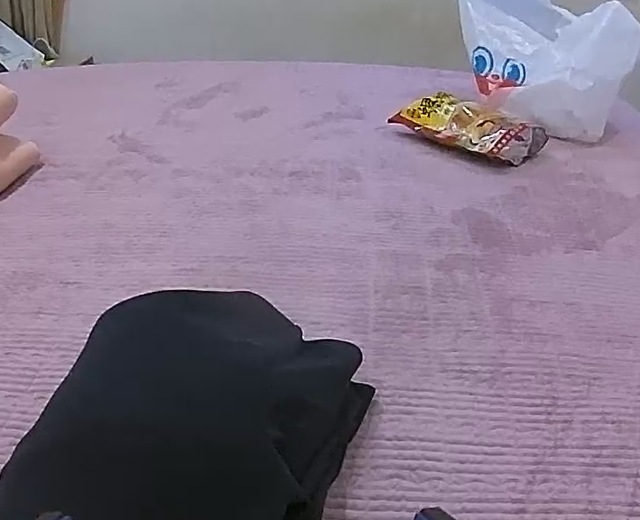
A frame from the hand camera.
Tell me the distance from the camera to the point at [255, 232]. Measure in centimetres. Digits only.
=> 84.7
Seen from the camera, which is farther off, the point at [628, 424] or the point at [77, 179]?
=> point at [77, 179]
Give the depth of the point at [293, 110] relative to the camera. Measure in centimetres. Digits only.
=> 130.5
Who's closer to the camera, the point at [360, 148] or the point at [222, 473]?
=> point at [222, 473]
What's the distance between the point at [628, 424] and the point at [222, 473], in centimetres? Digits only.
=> 36.5
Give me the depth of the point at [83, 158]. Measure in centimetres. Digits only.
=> 108.1
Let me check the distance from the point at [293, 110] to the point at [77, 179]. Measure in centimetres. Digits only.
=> 48.0
